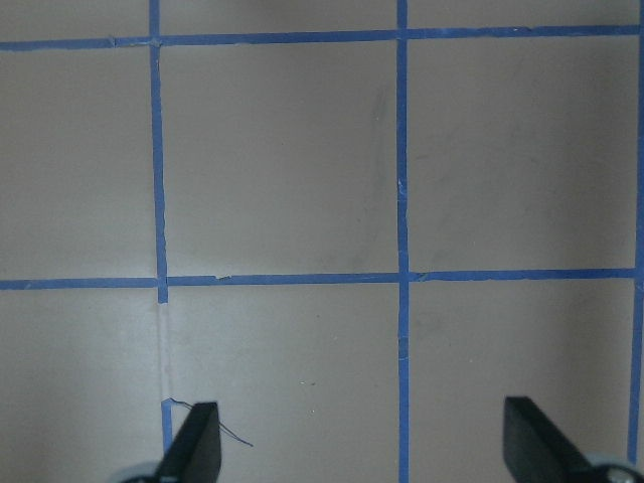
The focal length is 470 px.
In the photo, the blue tape at 578,274 is found to the right of the gripper.
The forward offset of the blue tape at 578,274 from the gripper's fingertips along the approach axis is 31 cm.
